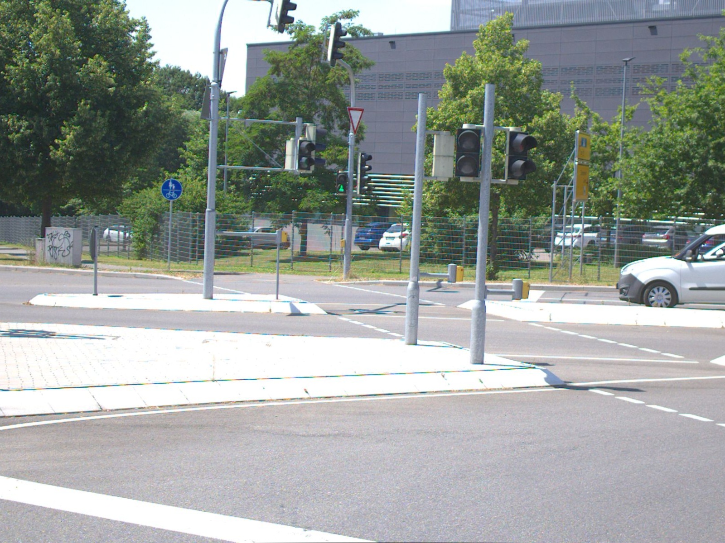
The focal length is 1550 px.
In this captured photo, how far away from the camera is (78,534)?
777 centimetres

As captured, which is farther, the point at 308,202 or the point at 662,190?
the point at 308,202

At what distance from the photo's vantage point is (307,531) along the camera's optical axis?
804 centimetres

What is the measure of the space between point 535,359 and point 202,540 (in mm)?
12993

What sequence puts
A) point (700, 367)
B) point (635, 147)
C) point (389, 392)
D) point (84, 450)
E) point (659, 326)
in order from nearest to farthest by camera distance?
point (84, 450)
point (389, 392)
point (700, 367)
point (659, 326)
point (635, 147)

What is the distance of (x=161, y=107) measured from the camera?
51172 millimetres

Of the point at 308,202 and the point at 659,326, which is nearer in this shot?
the point at 659,326

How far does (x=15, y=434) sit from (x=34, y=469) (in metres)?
1.81

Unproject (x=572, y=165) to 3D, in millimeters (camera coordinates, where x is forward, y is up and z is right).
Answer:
(43608, 2968, 5899)

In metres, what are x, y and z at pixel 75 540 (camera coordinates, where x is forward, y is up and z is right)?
(7.59, -1.31, -1.40)

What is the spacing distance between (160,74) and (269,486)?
46373mm

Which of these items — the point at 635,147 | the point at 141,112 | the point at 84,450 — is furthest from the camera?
the point at 635,147

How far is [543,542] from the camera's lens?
7.95 meters

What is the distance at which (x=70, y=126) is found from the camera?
5041 centimetres

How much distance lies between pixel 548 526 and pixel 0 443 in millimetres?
4216

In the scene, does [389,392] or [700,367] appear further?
[700,367]

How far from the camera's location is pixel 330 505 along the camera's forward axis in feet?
29.0

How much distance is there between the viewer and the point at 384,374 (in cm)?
1579

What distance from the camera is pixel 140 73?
2104 inches

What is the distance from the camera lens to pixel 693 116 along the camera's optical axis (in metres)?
50.3

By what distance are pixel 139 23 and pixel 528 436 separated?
136 ft

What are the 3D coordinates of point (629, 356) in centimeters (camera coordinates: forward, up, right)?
(2122, -116, 366)

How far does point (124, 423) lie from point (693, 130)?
40.0 meters
